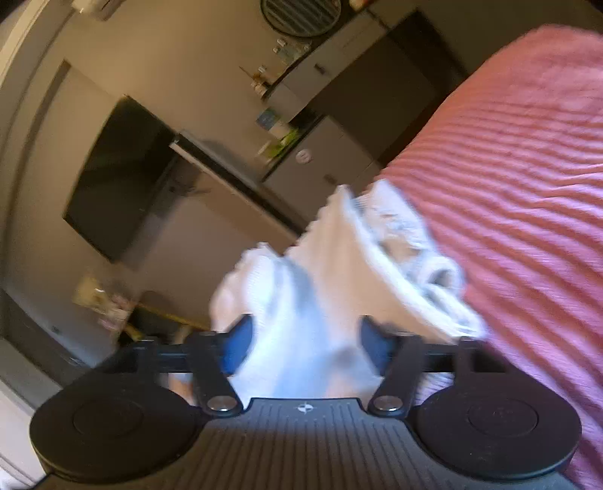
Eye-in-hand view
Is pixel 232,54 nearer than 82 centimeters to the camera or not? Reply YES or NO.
NO.

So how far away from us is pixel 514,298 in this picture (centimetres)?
11.9 centimeters.

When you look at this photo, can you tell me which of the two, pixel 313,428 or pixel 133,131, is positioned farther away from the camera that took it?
Pixel 133,131.

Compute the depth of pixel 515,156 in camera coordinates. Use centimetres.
16.5 centimeters.

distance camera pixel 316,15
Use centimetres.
109.5 centimeters.

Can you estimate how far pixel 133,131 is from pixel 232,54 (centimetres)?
70.9 centimeters.

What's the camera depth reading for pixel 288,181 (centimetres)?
116.7 centimeters.

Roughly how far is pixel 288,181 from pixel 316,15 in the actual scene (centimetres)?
97.5 centimeters.

